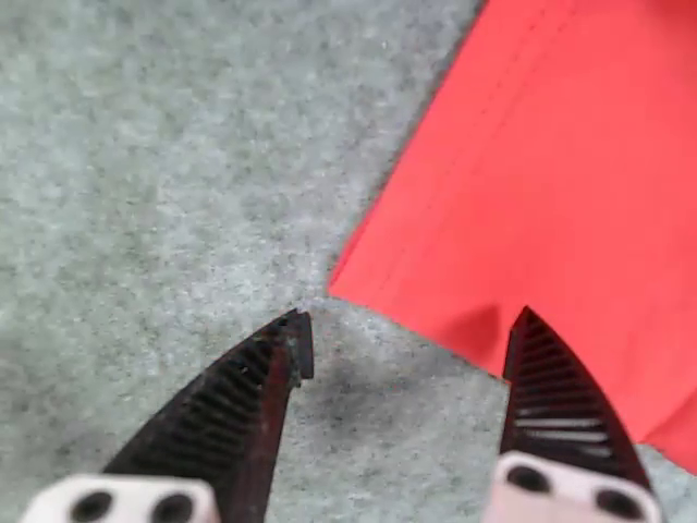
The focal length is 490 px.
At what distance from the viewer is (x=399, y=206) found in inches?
4.81

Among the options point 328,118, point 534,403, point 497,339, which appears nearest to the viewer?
point 534,403

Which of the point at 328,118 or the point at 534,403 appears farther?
the point at 328,118

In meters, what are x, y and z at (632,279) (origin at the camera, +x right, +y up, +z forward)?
(0.077, -0.007, 0.131)

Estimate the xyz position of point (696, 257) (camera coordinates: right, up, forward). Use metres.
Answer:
(0.092, -0.001, 0.129)

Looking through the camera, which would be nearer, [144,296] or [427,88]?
[427,88]

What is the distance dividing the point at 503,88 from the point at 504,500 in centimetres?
8.6

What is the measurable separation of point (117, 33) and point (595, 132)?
0.358ft

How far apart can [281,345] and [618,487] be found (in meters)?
0.068

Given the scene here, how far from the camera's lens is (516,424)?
88 mm

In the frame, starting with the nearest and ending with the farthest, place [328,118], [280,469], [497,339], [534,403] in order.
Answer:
1. [534,403]
2. [328,118]
3. [497,339]
4. [280,469]

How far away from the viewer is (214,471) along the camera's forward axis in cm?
8.1

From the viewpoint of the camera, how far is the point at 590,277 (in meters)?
0.131

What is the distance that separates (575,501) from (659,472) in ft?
0.416

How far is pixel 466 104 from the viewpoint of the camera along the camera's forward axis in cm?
11.5

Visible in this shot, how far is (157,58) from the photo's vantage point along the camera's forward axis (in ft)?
0.352

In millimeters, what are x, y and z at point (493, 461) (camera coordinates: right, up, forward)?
(50, -68, 164)

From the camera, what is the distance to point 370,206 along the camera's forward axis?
124mm

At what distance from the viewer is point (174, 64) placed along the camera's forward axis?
108mm

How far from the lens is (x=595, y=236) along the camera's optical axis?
0.127m

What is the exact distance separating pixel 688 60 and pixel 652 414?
3.82 inches

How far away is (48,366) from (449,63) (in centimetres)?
13.4
